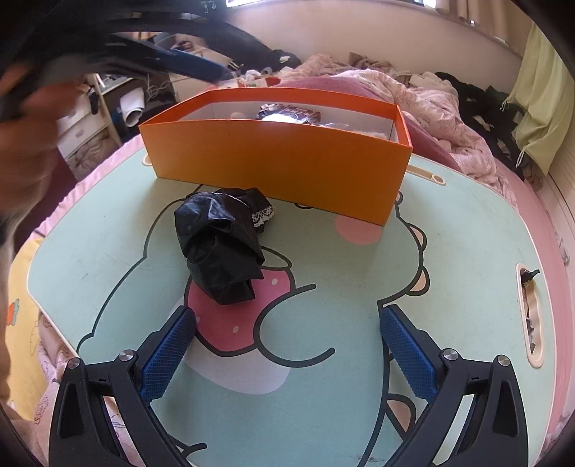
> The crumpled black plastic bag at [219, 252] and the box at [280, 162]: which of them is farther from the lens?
The box, by depth.
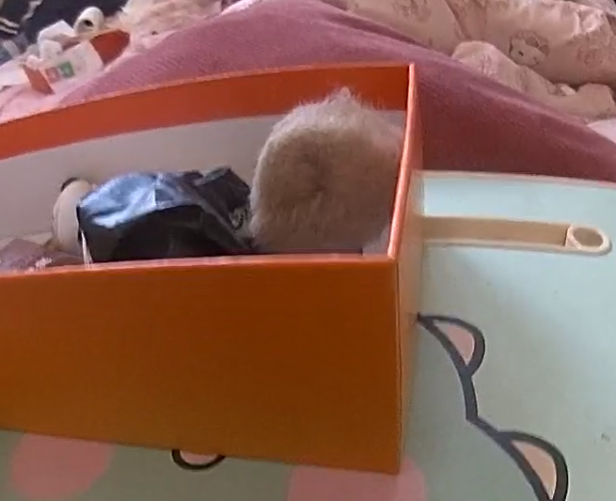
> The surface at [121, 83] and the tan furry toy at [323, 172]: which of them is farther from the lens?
The surface at [121, 83], by depth.
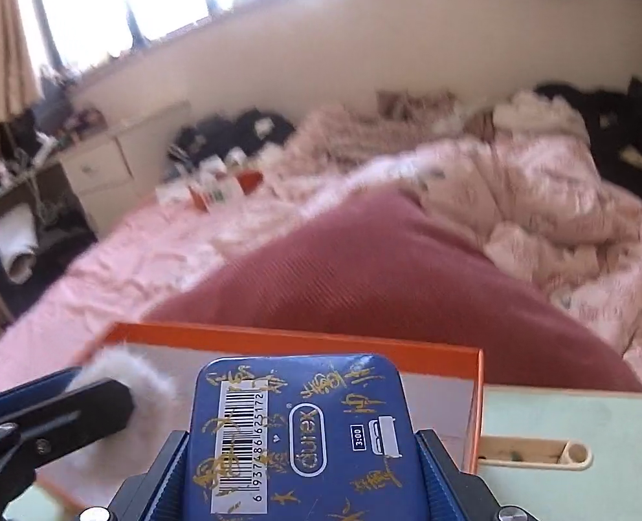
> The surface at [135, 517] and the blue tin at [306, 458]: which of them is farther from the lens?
The blue tin at [306, 458], by depth.
